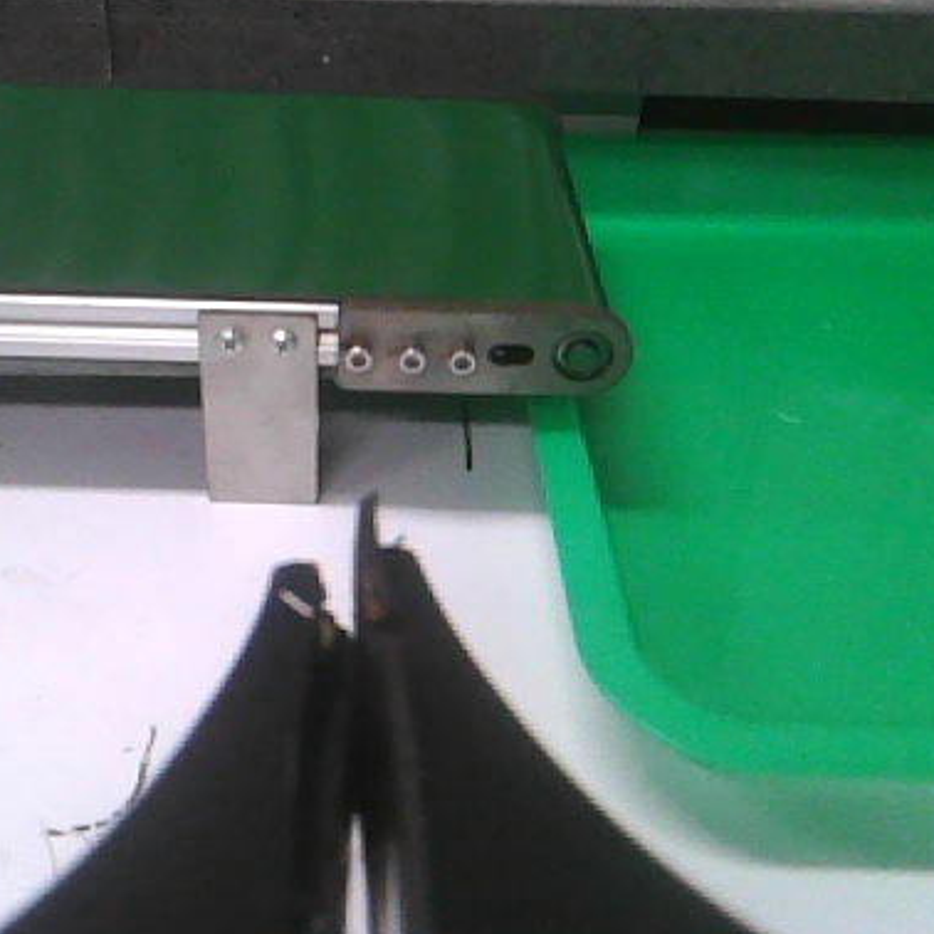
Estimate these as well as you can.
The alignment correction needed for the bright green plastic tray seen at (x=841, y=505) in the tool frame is 0.151 metres to the right and 0.112 metres down.
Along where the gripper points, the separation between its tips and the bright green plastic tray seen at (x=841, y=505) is 0.231 metres.
